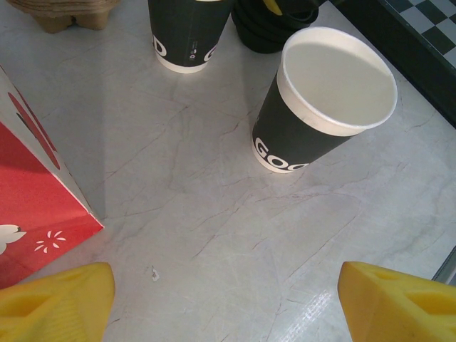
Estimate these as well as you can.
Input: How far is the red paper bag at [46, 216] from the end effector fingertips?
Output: Approximately 11.7 centimeters.
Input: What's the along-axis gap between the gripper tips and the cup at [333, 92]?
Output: Approximately 16.2 centimeters.
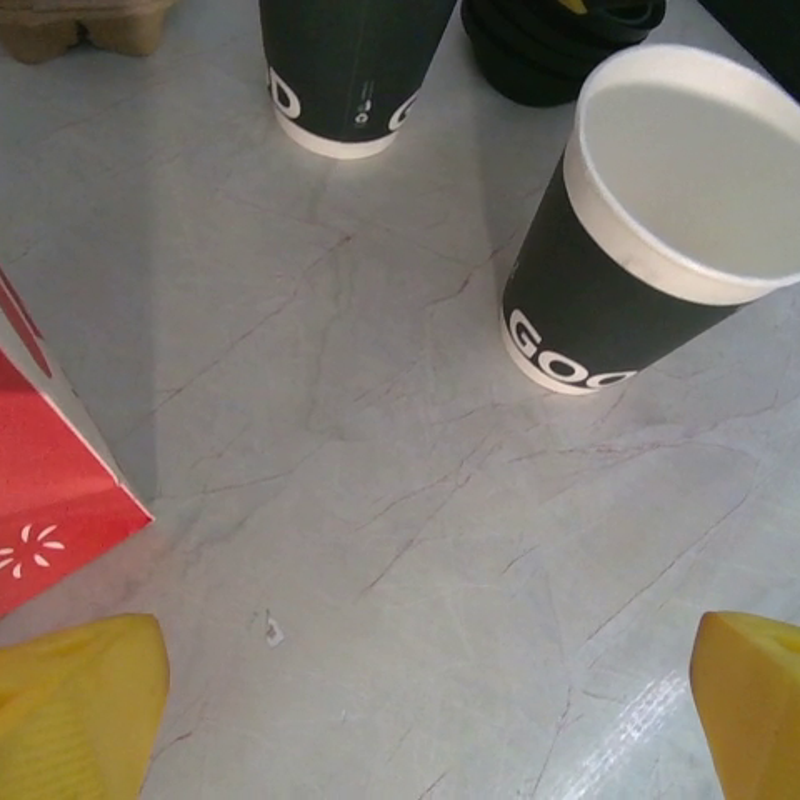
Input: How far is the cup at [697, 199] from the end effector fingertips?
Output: Approximately 18.3 centimeters.
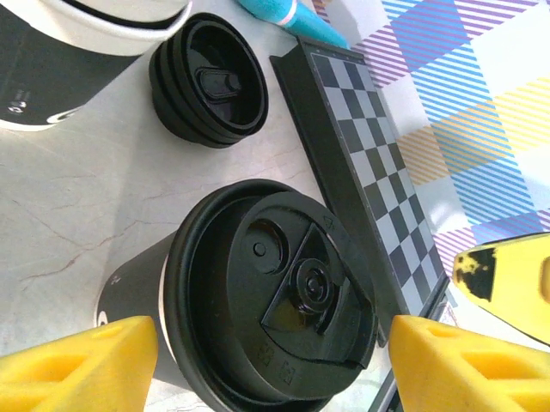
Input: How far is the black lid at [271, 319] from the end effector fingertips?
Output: Approximately 1.0 centimeters.
